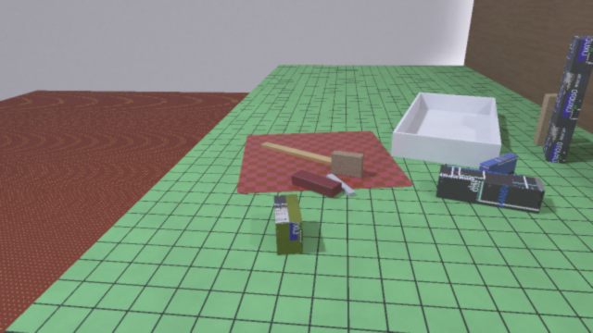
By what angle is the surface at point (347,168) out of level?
90°
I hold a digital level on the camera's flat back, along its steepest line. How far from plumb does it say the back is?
24°
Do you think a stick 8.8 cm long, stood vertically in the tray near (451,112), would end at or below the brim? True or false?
false
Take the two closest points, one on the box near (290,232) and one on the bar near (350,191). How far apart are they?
10.2 cm
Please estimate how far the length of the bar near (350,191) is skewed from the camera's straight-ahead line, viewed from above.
23°
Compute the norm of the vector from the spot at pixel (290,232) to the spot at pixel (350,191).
16.6 cm
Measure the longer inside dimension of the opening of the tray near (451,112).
33.6 cm
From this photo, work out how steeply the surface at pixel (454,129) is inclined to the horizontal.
0°
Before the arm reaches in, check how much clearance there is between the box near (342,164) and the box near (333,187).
4.4 cm
